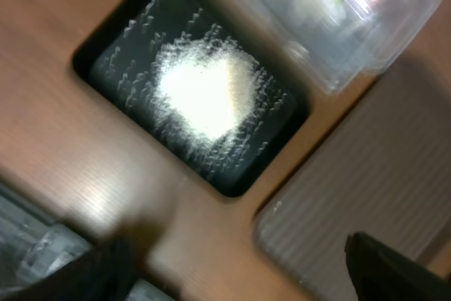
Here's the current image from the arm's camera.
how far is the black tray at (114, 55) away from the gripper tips Distance is 34.5 centimeters.
